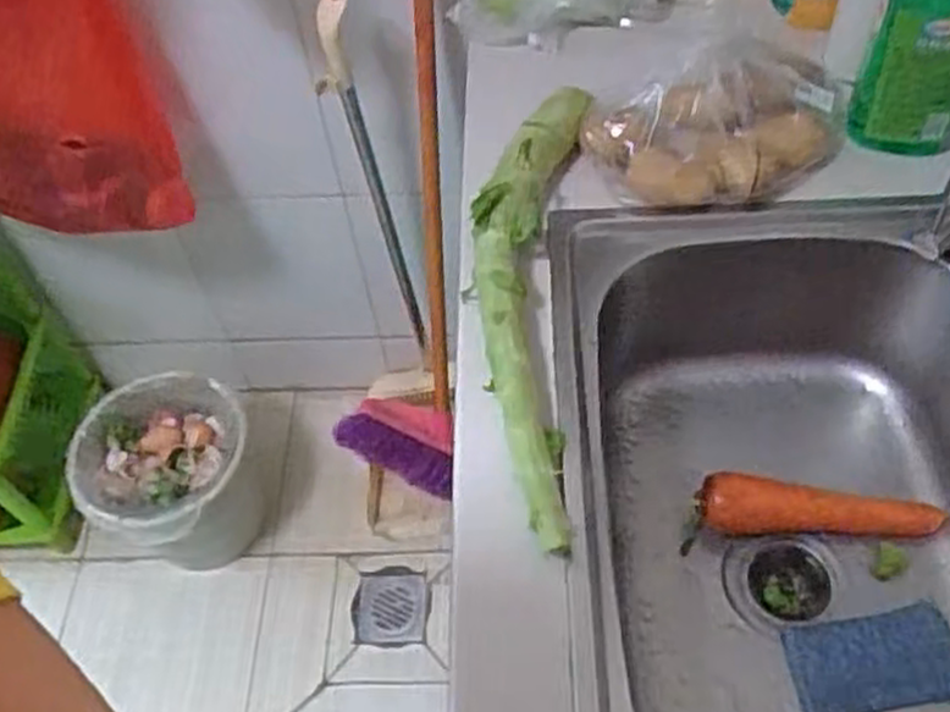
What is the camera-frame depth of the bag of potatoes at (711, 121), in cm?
90.3
